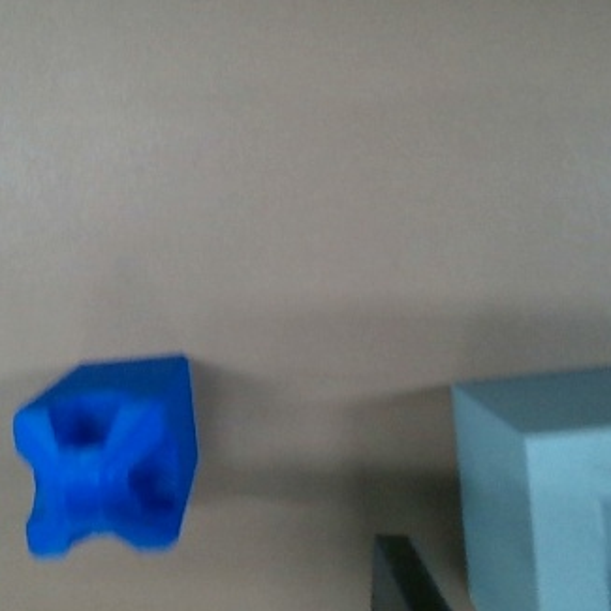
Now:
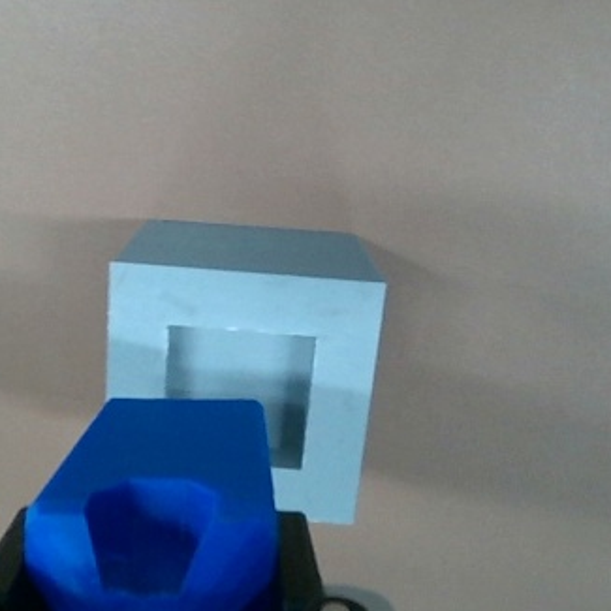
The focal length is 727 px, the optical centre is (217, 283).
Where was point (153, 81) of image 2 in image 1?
[434, 237]
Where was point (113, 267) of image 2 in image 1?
[530, 443]
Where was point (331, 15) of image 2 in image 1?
[609, 138]
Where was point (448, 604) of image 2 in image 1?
out of view
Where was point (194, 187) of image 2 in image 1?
[496, 338]
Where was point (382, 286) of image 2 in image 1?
out of view
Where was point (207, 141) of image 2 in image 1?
[502, 288]
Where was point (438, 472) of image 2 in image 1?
out of view
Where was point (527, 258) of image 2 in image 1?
out of view
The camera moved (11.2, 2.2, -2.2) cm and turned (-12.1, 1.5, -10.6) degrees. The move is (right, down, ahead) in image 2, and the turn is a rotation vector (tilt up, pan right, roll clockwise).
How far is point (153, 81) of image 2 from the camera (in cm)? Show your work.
Same point in image 1: (434, 237)
Lens distortion: small
Corrected for the turn = (434, 237) rotated by (12.1, -1.5, 10.6) degrees = (439, 121)
Shift in x = 439 - 153 = 286 px
Pixels from centre = 439 - 217 = 222 px
Depth = (focal length · move right - pixels from centre · move ahead) / shift = (727 · 11.2 - 222 · (-2.2)) / 286 = (8142.4 - (-488.4)) / 286 = 8630.8 / 286 = 30.2 cm
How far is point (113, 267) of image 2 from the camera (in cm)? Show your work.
Same point in image 1: (530, 443)
Lens distortion: small
Corrected for the turn = (530, 443) rotated by (12.1, -1.5, 10.6) degrees = (479, 337)
Shift in x = 479 - 113 = 366 px
Pixels from centre = 479 - 217 = 262 px
Depth = (focal length · move right - pixels from centre · move ahead) / shift = (727 · 11.2 - 262 · (-2.2)) / 366 = (8142.4 - (-576.4)) / 366 = 8718.8 / 366 = 23.8 cm
